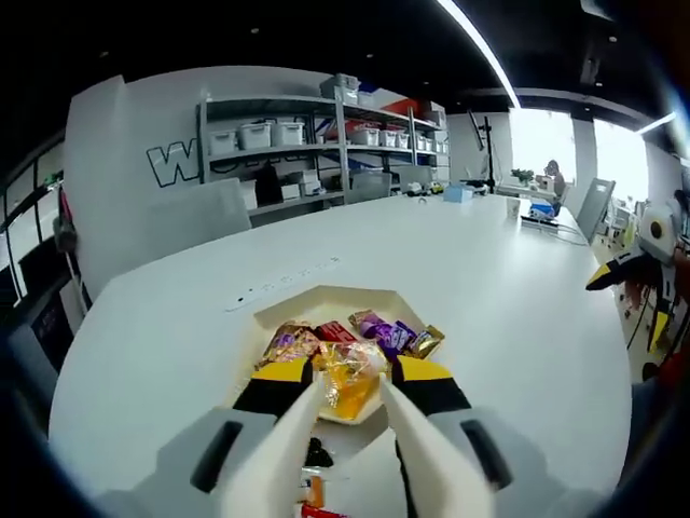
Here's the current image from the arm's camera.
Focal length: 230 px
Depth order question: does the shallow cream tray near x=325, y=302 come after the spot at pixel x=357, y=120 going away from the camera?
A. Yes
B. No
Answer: B
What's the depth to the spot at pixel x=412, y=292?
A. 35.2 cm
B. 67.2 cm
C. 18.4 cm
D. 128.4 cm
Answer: A
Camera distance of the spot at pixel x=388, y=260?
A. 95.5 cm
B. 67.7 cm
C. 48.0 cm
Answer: C
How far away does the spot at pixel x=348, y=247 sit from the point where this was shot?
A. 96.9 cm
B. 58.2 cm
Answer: B
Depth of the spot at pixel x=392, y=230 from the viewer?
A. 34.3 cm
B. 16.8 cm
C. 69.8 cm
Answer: C
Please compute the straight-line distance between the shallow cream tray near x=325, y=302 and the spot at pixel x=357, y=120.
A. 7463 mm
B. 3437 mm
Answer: B
